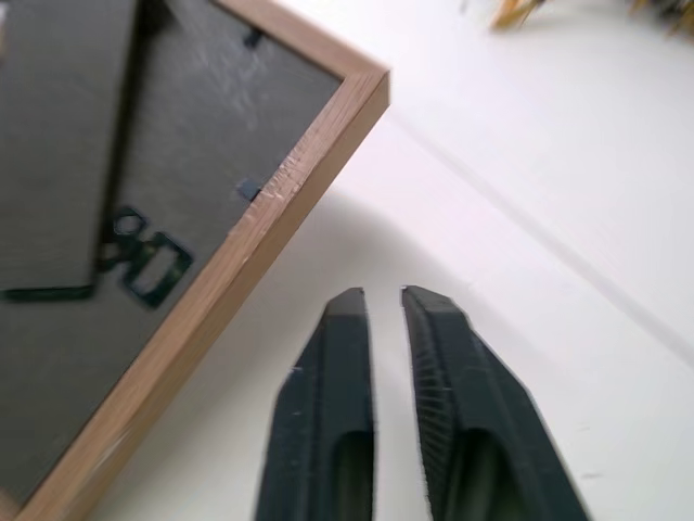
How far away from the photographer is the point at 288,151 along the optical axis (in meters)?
0.121

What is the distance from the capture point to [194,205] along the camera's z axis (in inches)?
4.78

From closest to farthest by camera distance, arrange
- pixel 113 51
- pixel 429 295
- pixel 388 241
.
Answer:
pixel 429 295, pixel 113 51, pixel 388 241

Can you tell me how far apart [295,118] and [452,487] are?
100mm

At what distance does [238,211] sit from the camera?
11.9cm

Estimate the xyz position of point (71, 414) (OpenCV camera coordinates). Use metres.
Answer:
(-0.071, 0.041, 0.112)

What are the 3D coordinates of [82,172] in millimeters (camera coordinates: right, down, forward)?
(-76, -26, 124)

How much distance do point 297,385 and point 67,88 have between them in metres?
0.119

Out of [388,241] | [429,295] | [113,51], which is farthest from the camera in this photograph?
[388,241]

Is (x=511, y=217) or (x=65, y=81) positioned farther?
(x=511, y=217)

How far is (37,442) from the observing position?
11.1 centimetres

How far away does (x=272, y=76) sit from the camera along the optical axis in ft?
0.417

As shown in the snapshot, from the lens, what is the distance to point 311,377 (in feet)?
0.222

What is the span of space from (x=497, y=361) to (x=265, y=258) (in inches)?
2.87

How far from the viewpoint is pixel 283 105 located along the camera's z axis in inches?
4.93

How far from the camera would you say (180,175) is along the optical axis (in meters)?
0.124

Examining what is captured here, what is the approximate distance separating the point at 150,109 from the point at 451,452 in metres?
0.123

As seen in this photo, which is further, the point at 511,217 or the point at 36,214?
the point at 511,217

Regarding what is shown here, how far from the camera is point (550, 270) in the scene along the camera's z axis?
0.182 m

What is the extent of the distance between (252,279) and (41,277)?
59 mm

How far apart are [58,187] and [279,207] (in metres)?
0.066

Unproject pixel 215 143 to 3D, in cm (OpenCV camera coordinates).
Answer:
(-3.7, -3.4, 12.5)

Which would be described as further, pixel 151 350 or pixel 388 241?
pixel 388 241
